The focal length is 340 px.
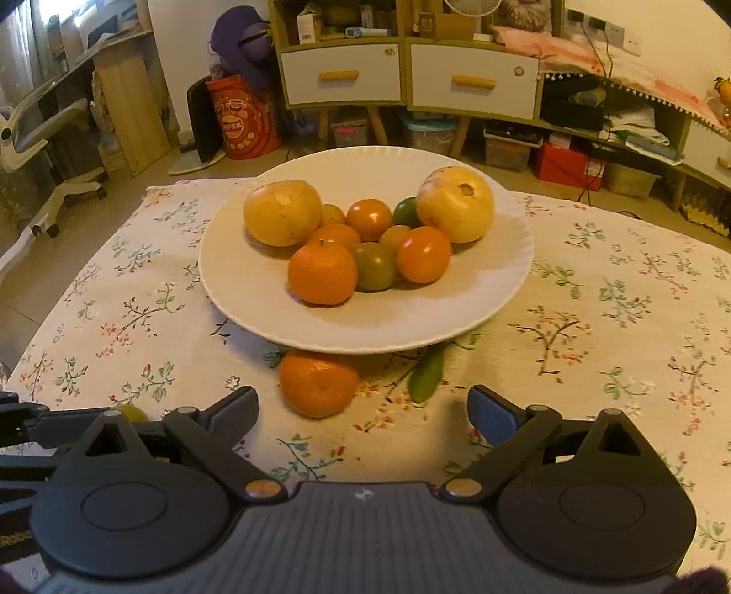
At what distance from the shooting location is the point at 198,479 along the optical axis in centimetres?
5.4

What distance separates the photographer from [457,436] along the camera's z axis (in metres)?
0.151

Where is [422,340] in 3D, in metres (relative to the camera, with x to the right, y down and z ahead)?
(0.025, 0.012, 0.139)

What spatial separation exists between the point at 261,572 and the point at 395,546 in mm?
21

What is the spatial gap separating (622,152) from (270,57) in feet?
3.820

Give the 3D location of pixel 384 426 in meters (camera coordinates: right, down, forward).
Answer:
(0.010, 0.056, 0.160)

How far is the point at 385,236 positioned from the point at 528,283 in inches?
3.90

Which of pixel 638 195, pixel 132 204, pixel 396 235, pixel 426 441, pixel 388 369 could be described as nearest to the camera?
pixel 426 441

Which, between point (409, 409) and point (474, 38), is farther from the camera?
point (474, 38)

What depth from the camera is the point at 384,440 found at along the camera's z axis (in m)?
0.155

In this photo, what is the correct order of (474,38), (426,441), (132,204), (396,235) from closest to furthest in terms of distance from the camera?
(426,441) < (396,235) < (474,38) < (132,204)

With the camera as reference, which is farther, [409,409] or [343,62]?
[343,62]

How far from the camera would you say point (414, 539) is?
0.044 metres

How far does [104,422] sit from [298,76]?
1082 mm

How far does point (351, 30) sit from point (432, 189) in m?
0.935

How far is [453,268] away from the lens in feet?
0.648

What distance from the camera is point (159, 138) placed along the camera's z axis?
134.8 centimetres

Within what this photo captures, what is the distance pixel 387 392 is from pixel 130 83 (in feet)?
5.843

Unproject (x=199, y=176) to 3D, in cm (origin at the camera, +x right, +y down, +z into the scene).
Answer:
(-62.0, -51.0, 111.8)

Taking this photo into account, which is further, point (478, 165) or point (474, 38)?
point (478, 165)

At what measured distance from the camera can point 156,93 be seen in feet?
4.108

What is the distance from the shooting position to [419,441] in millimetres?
152

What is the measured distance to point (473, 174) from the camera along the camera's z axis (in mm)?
192
